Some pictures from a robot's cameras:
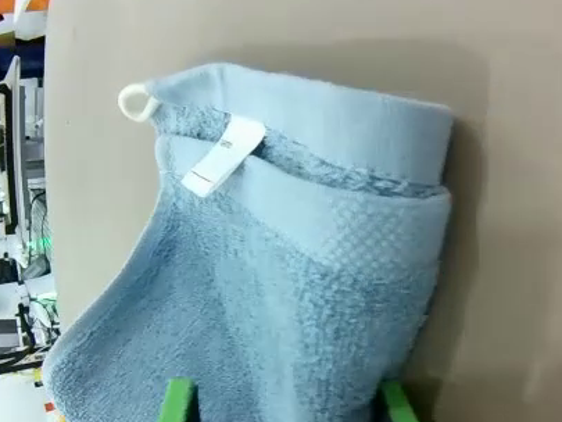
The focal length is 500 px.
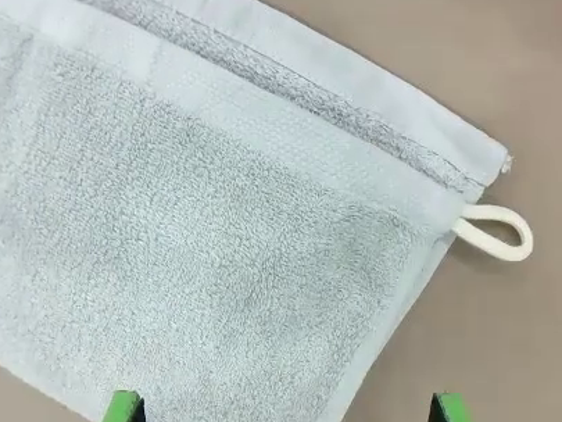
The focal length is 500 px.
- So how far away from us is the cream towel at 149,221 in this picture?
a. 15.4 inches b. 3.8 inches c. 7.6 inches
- c
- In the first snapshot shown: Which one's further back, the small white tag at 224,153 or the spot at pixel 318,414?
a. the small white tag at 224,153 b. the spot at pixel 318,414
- a
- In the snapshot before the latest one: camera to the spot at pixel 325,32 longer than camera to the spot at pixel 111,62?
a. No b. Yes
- a
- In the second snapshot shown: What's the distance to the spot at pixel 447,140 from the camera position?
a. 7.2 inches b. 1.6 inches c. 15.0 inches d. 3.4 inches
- a
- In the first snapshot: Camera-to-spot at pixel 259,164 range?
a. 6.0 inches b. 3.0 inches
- a
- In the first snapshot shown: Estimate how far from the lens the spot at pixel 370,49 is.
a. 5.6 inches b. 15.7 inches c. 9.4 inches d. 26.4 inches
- a
